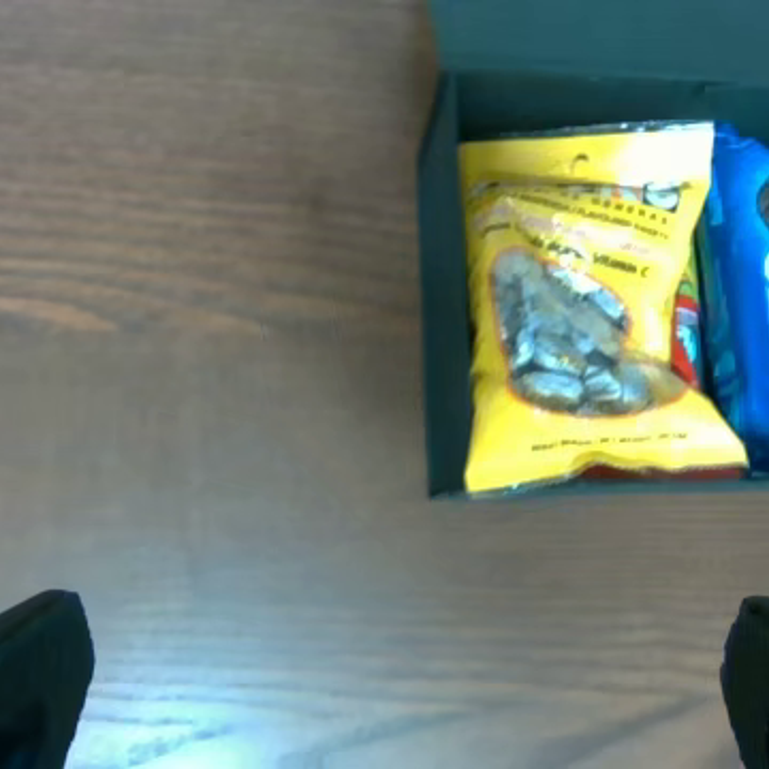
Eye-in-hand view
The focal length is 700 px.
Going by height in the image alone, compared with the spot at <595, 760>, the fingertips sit higher.
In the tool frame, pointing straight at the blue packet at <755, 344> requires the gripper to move down.
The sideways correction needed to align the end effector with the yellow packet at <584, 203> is 8 cm to the right.
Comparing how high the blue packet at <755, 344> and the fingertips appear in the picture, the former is higher.
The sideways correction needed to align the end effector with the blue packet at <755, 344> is 17 cm to the right.
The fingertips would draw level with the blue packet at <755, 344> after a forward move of 23 cm.
